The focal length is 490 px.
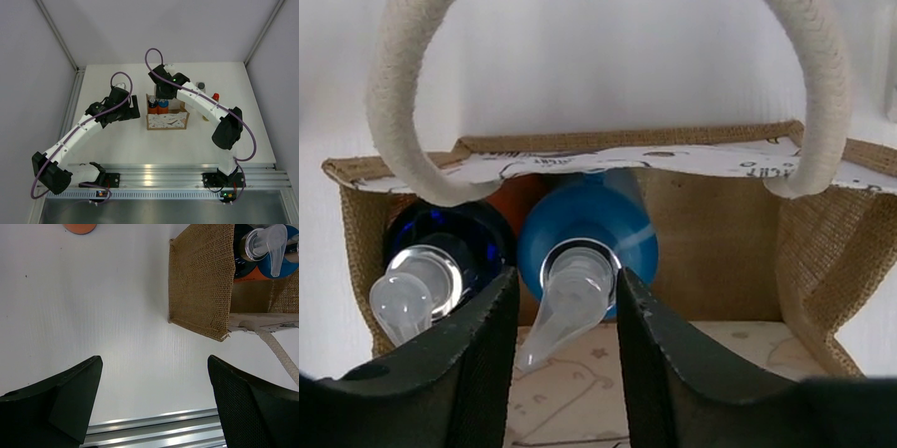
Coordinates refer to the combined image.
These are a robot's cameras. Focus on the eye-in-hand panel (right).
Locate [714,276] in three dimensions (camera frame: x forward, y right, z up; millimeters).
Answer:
(330, 76, -35)

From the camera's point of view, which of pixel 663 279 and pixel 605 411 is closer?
pixel 605 411

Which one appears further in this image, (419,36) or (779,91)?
(779,91)

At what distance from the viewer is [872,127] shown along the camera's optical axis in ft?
1.017

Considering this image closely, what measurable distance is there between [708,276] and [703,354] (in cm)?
25.1

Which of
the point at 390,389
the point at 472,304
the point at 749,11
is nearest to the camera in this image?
the point at 390,389

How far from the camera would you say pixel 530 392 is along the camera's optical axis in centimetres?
25.0

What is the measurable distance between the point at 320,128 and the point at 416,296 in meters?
0.230

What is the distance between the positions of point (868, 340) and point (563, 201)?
265 mm

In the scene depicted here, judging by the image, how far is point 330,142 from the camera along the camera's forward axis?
323 millimetres

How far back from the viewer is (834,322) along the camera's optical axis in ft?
0.576

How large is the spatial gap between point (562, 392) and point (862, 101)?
249 millimetres

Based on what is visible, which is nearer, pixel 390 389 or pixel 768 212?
pixel 390 389

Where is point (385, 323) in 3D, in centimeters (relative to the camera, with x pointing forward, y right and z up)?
(15.6, -6.9, -3.2)

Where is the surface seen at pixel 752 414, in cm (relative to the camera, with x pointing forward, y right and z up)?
(4.5, 1.4, -1.7)

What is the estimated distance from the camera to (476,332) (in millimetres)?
93

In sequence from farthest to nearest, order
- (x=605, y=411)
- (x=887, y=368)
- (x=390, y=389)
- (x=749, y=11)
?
(x=887, y=368) → (x=749, y=11) → (x=605, y=411) → (x=390, y=389)

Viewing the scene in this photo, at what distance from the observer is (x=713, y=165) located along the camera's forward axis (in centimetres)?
17.0

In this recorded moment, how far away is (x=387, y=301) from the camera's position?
15.4 cm

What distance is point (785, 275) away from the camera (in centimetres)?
24.6

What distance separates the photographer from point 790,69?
0.997 ft

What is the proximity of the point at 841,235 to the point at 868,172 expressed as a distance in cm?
3.1

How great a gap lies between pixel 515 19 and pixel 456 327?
0.837 feet
